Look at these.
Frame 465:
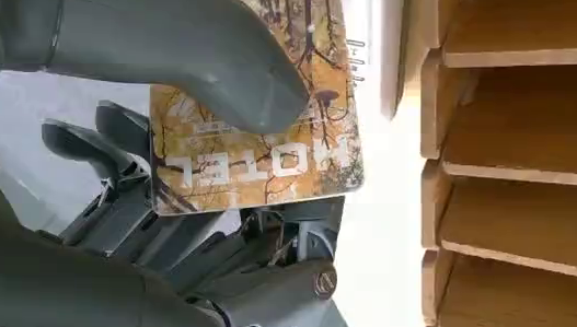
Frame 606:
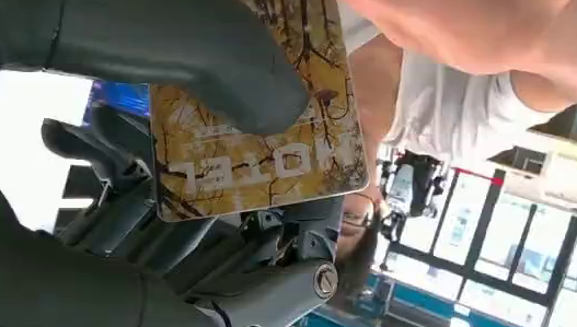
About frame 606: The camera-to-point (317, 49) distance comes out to 0.118 metres.
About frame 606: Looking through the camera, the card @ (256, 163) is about 0.118 metres away.
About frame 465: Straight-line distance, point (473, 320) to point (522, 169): 0.047 metres.
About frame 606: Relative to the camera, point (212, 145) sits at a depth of 0.119 metres.
